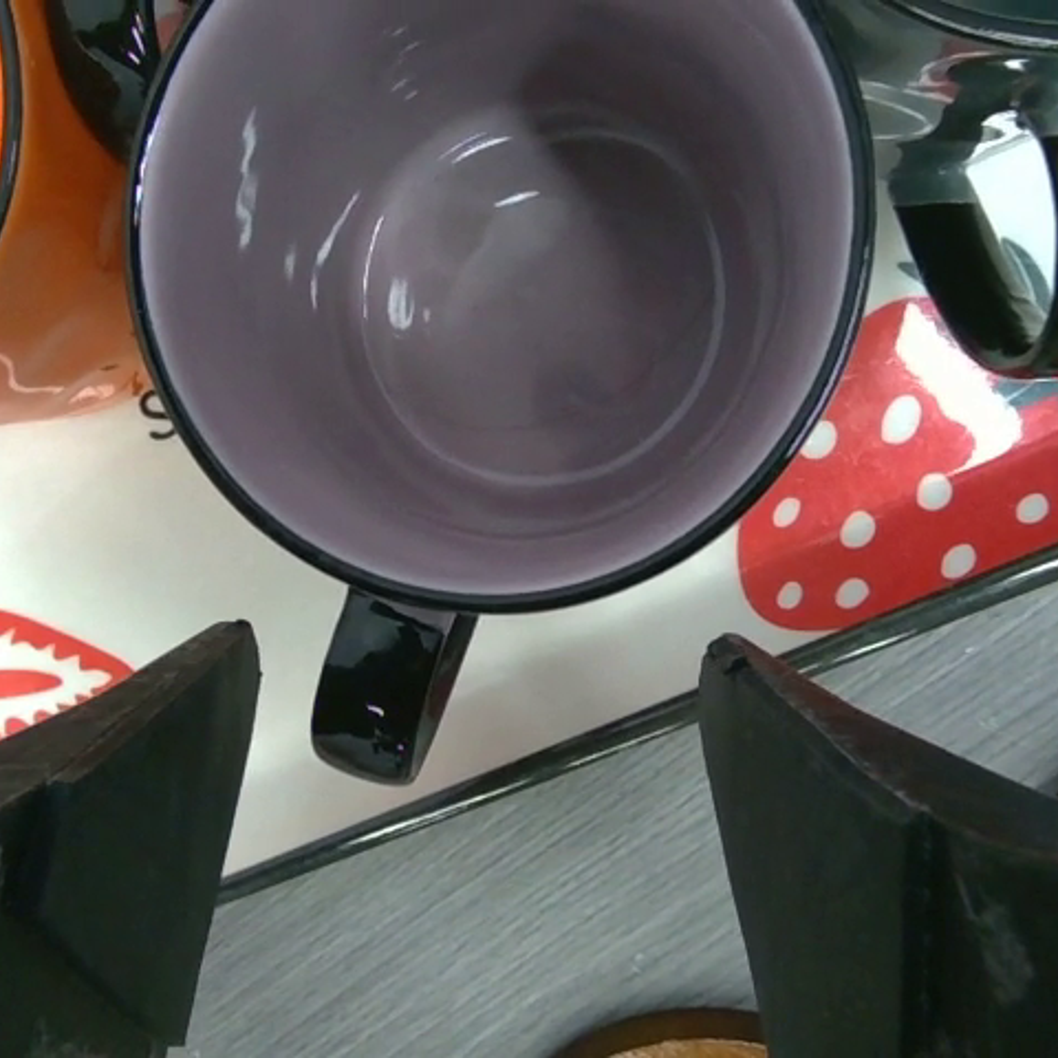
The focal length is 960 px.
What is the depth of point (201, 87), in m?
0.116
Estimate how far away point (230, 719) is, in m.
0.137
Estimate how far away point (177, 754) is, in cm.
11.5
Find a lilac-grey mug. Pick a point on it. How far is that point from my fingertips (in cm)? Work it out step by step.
Where the fingertips would meet: pixel (473, 657), depth ≈ 14.9 cm
Lilac-grey mug: pixel (501, 214), depth ≈ 18.5 cm
Forward = object depth - fingertip depth = 18.5 - 14.9 = 3.6 cm
Right of the fingertips ≈ 0.5 cm
Down from the fingertips ≈ -8.1 cm
Straight-line distance = √(forward² + right² + down²) = √(3.6² + 0.5² + (-8.1)²) = 8.9 cm
